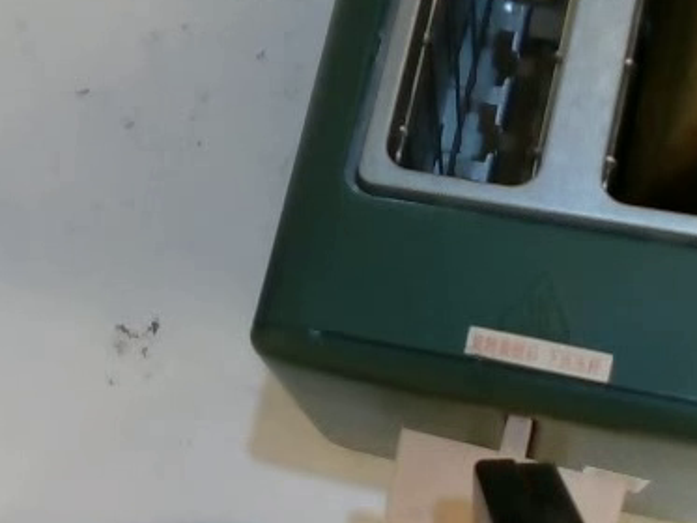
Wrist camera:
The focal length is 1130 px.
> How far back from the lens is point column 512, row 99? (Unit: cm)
About 34.5 cm from the camera.
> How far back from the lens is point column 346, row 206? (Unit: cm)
About 25.3 cm from the camera.
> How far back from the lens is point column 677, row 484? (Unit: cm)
About 29.2 cm from the camera.
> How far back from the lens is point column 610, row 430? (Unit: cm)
About 24.0 cm from the camera.
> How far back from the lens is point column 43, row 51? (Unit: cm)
About 46.0 cm from the camera.
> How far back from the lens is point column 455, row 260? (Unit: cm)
About 24.5 cm from the camera.
